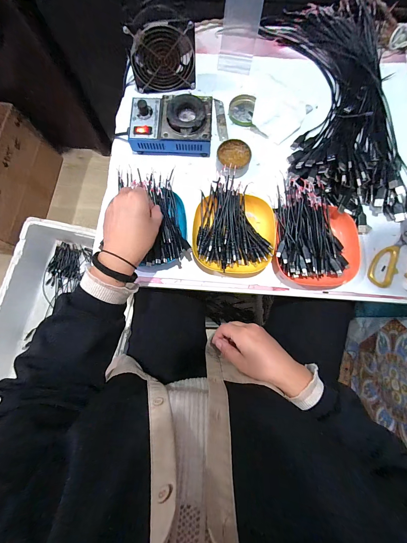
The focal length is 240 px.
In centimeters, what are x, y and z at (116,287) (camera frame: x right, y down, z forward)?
(-10.9, 2.1, 30.6)

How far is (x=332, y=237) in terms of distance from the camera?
0.416 metres

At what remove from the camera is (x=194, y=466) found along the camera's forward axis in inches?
8.43

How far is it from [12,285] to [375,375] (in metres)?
1.120

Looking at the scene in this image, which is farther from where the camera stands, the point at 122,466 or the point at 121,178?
the point at 121,178

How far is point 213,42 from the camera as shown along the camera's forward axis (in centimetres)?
51.9

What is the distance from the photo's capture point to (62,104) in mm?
866

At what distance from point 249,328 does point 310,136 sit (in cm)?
38.7

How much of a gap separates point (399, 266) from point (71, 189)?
113.3cm

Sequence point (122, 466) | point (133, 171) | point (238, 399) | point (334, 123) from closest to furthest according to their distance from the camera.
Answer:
point (122, 466), point (238, 399), point (133, 171), point (334, 123)

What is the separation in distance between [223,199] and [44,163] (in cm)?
89.0

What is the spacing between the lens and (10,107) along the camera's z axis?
788mm

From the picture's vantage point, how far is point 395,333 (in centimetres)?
59.9

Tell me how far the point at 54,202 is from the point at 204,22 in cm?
82.6

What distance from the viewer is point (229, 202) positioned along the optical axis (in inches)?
16.46

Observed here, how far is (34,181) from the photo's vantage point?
0.914m

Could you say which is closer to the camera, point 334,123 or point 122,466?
point 122,466

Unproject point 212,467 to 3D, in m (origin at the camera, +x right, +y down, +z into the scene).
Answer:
(0.008, 0.170, 0.212)

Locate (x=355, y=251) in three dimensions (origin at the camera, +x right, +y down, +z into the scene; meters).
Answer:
(0.252, -0.033, 0.403)

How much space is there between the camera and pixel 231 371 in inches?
15.11

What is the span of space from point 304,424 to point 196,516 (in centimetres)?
18.6

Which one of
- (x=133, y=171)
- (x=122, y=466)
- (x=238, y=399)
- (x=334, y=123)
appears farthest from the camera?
(x=334, y=123)

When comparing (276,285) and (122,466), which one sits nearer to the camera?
(122,466)
